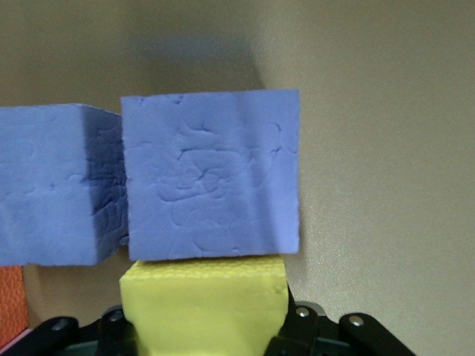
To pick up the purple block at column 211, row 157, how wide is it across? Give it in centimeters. 5.9 centimeters
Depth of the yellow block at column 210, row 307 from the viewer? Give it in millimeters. 102 millimeters
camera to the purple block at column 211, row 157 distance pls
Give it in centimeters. 10.1 centimeters
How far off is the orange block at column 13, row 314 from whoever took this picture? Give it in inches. 6.4 inches
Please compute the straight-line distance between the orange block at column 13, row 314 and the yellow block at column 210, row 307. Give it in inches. 5.4 inches
